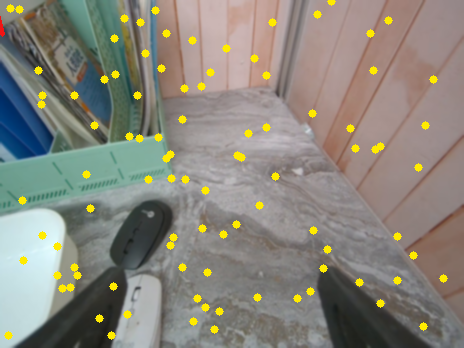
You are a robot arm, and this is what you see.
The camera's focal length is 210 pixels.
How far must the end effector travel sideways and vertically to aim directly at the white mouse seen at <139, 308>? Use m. left: 0.094, down: 0.159
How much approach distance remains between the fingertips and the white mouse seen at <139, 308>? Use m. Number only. 0.078
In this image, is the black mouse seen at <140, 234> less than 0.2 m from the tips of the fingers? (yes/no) No.
